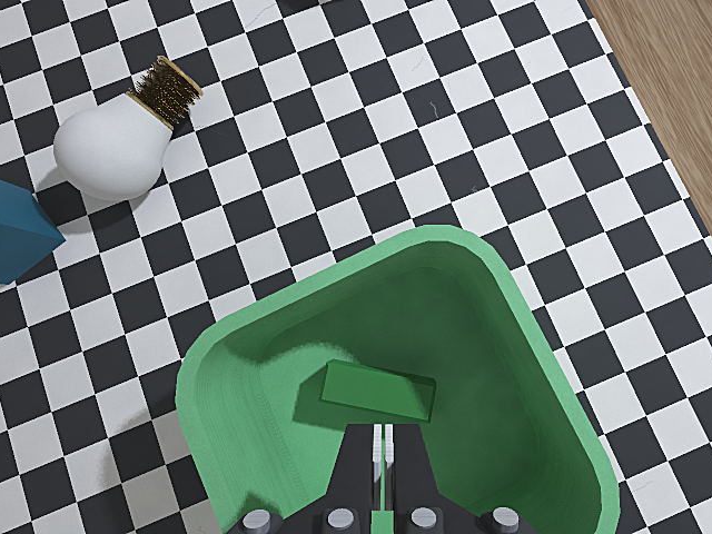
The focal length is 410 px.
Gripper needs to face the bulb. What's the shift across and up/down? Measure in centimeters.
I'd say 12 centimeters left and 10 centimeters up.
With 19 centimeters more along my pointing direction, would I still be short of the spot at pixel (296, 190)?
No
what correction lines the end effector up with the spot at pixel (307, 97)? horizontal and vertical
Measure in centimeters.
The move is 4 centimeters left and 12 centimeters up.
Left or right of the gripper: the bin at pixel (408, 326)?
I'm going with right.
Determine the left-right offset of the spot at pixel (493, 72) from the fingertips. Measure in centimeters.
It's 6 centimeters right.
